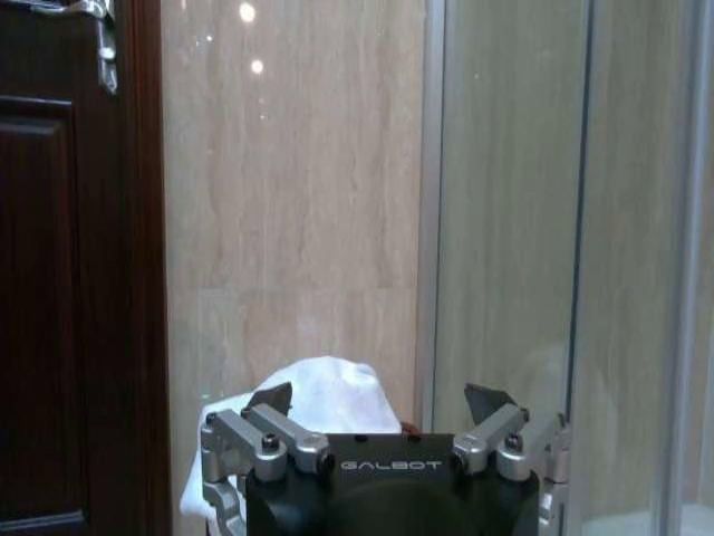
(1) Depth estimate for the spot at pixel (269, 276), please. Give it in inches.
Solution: Close to 28.7 in.
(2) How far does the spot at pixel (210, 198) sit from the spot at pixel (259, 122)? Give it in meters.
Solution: Roughly 0.146 m in a straight line.
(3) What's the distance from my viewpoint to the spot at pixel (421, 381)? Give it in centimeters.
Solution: Somewhere near 78.7 cm.
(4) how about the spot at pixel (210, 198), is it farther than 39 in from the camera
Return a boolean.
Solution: False
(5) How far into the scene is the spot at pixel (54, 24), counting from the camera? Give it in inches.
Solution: It's roughly 27.3 in from the lens.
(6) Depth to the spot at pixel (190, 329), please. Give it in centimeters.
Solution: The spot at pixel (190, 329) sits about 70.5 cm away.
